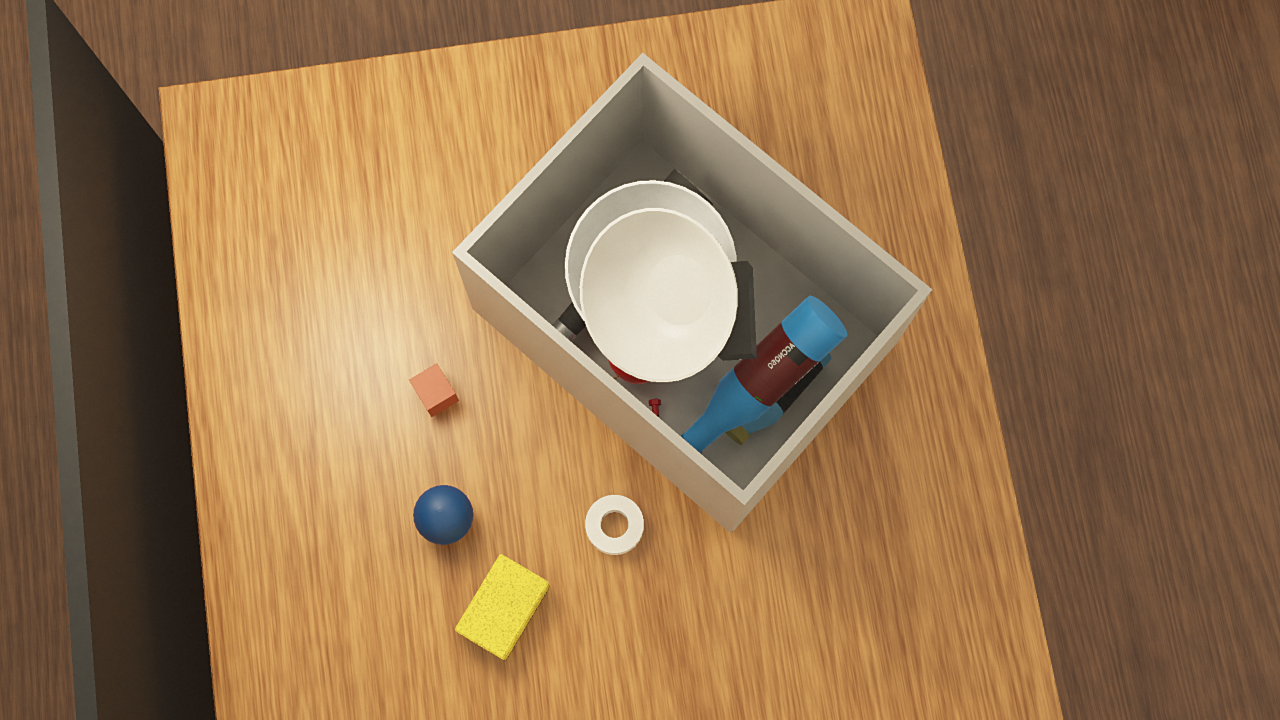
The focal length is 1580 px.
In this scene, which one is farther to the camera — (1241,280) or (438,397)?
(1241,280)

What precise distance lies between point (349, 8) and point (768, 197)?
1.321m

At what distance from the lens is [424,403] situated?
1795 mm

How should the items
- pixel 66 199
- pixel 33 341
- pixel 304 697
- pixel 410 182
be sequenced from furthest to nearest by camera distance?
1. pixel 33 341
2. pixel 410 182
3. pixel 304 697
4. pixel 66 199

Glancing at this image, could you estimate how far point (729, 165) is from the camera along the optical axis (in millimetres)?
1755

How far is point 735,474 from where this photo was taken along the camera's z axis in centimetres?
181.4

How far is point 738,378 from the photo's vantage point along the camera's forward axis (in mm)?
1726

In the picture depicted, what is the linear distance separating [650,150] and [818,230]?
0.287 m

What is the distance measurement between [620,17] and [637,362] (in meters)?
1.285

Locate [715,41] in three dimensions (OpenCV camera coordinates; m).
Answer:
(0.093, -0.391, 1.945)

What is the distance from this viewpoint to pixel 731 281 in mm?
1623

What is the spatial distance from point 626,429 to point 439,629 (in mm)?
309

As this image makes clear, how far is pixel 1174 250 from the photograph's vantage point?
270.7 centimetres

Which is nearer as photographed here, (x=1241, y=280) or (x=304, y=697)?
(x=304, y=697)

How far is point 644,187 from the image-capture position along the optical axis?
171.3cm

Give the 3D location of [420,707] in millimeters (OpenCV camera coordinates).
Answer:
(-243, 384, 1753)

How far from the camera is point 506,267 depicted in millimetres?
1815
